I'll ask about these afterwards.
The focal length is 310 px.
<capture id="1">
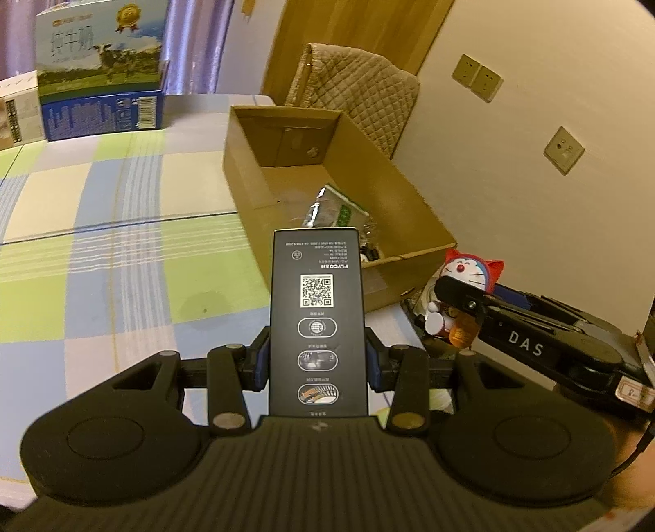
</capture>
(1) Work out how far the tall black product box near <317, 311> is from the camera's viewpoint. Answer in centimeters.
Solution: 13.5 cm
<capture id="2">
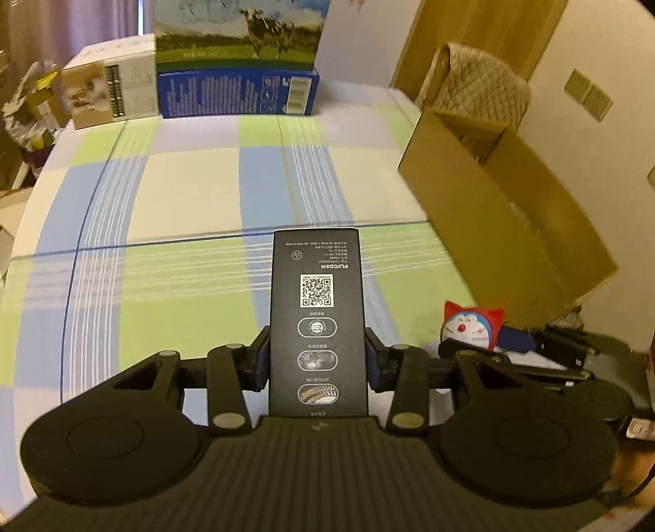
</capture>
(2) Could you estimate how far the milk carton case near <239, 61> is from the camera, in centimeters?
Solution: 41.5 cm
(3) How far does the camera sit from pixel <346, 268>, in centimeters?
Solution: 14.2 cm
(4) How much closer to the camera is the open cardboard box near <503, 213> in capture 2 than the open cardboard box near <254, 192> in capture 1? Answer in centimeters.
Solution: 7.4 cm
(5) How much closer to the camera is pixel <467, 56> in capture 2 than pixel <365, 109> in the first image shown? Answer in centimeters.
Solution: 25.7 cm
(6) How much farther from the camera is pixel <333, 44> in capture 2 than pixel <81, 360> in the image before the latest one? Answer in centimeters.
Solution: 76.5 cm
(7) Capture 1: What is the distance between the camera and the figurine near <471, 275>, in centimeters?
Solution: 20.3 cm
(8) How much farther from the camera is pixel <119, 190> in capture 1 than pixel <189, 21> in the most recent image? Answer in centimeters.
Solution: 9.3 cm
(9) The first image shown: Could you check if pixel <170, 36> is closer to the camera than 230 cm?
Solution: yes
